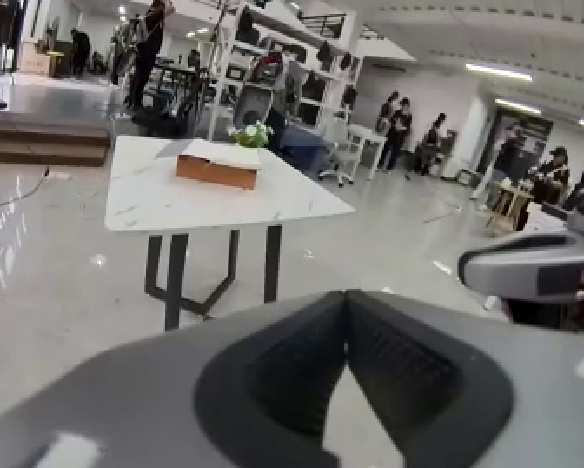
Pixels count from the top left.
estimated depth of the spot at pixel (138,47) (metres):
2.75
measured depth of the spot at pixel (350,61) (metres):
3.01
the spot at pixel (358,181) observed depth (metres):
3.93
the spot at pixel (445,242) vs the spot at pixel (334,148) farther:
spot at pixel (334,148)
